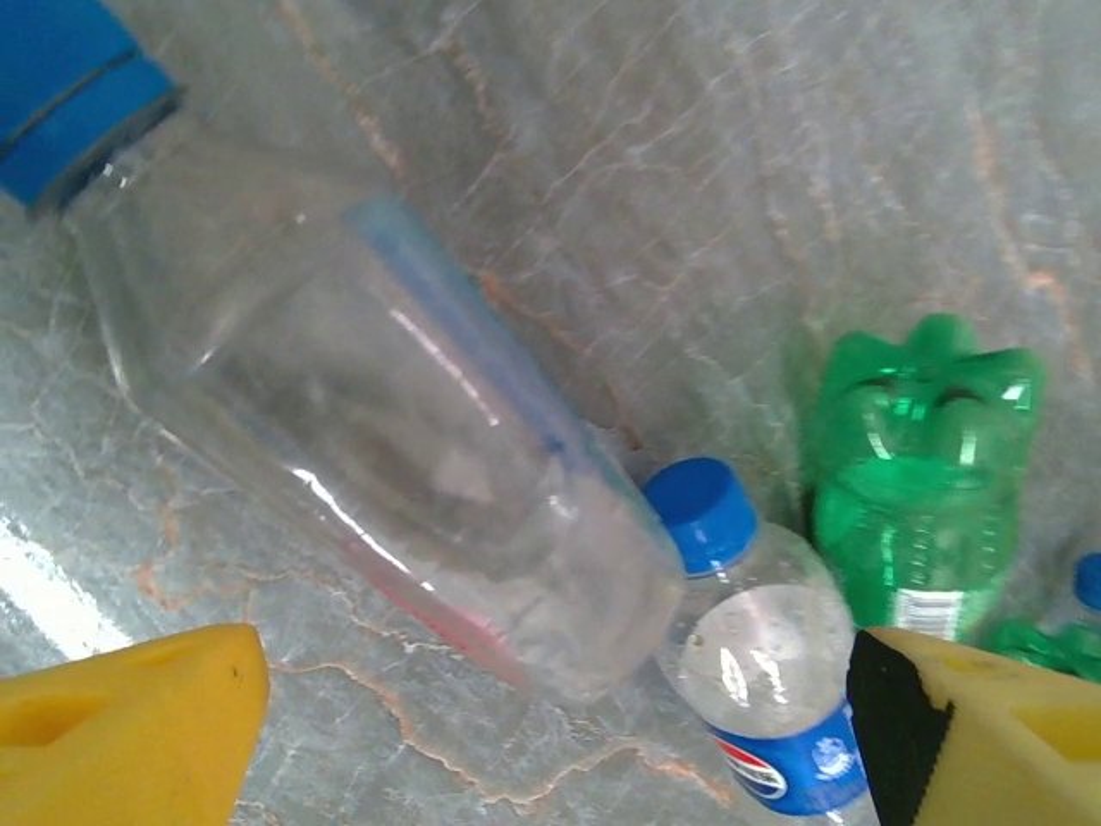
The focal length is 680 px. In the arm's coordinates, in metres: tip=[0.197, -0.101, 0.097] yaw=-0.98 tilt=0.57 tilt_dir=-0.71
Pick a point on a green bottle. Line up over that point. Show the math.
Green bottle: at (922, 425)
Spot straight below the gripper: (450, 558)
Gap right in the picture ≈ 0.134 m
Gap up in the picture ≈ 0.002 m
Picture right, in the arm's axes = (cos(yaw), sin(yaw)) = (cos(-0.98), sin(-0.98)) = (0.557, -0.830)
Picture up, in the arm's axes = (-sin(yaw), cos(yaw)) = (0.830, 0.557)
Move = gap right * picture right + gap up * picture up = 0.134 * (0.557, -0.830) + 0.002 * (0.830, 0.557) = (0.076, -0.110) m
Goal = tip + move = (0.197, -0.101) + (0.076, -0.110) = (0.273, -0.211) m
Length of the move = sqrt(0.076^2 + (-0.110)^2) = 0.134 m
Lined up before moving (within 0.02 m)? 0.134 >= 0.02, so no
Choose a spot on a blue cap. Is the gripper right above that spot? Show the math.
Blue cap: at (697, 498)
Spot straight below the gripper: (450, 558)
Gap right in the picture ≈ 0.080 m
Gap up in the picture ≈ -0.017 m (as if seen from straight overhead; perspective puts the point's pixel above the landing spot)
Picture right, in the arm's axes = (cos(yaw), sin(yaw)) = (cos(-0.98), sin(-0.98)) = (0.557, -0.830)
Picture up, in the arm's axes = (-sin(yaw), cos(yaw)) = (0.830, 0.557)
Move = gap right * picture right + gap up * picture up = 0.080 * (0.557, -0.830) + (-0.017) * (0.830, 0.557) = (0.030, -0.076) m
Goal = tip + move = (0.197, -0.101) + (0.030, -0.076) = (0.227, -0.177) m
Length of the move = sqrt(0.030^2 + (-0.076)^2) = 0.082 m
Lined up (within 0.02 m)? 0.082 >= 0.02, so no
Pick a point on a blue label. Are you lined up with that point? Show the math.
Blue label: at (809, 773)
Spot straight below the gripper: (450, 558)
Gap right in the picture ≈ 0.103 m
Gap up in the picture ≈ -0.099 m
Picture right, in the arm's axes = (cos(yaw), sin(yaw)) = (cos(-0.98), sin(-0.98)) = (0.557, -0.830)
Picture up, in the arm's axes = (-sin(yaw), cos(yaw)) = (0.830, 0.557)
Move = gap right * picture right + gap up * picture up = 0.103 * (0.557, -0.830) + (-0.099) * (0.830, 0.557) = (-0.025, -0.141) m
Goal = tip + move = (0.197, -0.101) + (-0.025, -0.141) = (0.172, -0.242) m
Length of the move = sqrt((-0.025)^2 + (-0.141)^2) = 0.143 m
Lined up (within 0.02 m)? 0.143 >= 0.02, so no
